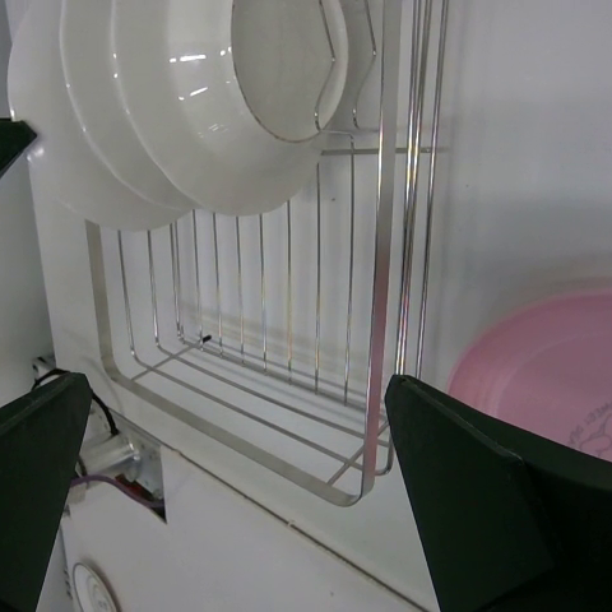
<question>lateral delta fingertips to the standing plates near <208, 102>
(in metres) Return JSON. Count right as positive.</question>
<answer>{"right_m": -0.013}</answer>
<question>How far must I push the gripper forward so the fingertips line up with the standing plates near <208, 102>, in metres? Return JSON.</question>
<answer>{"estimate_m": 0.169}</answer>
